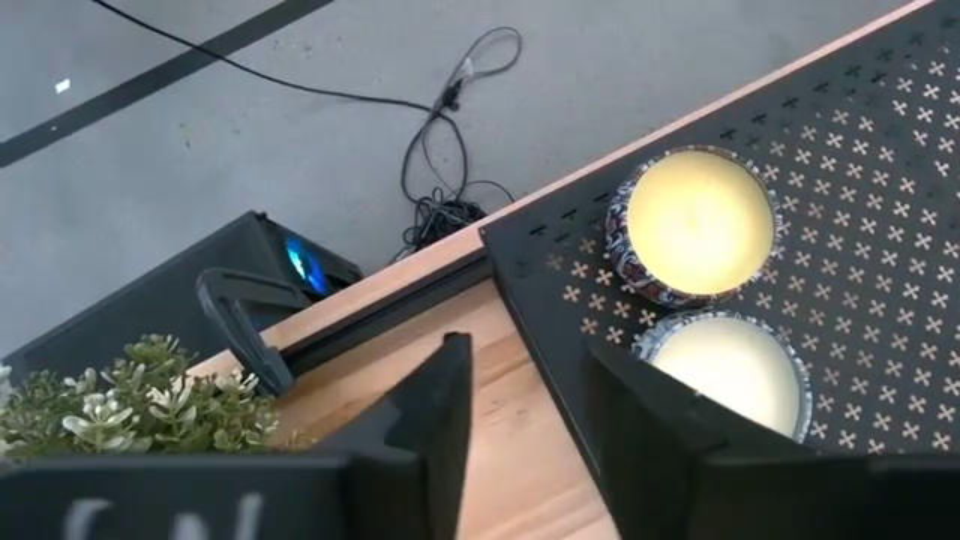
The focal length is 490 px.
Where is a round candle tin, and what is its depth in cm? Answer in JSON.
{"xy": [711, 260], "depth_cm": 17.7}
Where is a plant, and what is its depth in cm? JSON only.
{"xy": [144, 407], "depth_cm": 20.1}
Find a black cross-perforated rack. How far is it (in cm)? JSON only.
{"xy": [848, 129], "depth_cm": 21.5}
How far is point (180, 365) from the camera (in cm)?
22.8
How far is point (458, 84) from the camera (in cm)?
125.9
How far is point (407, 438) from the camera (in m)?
0.061
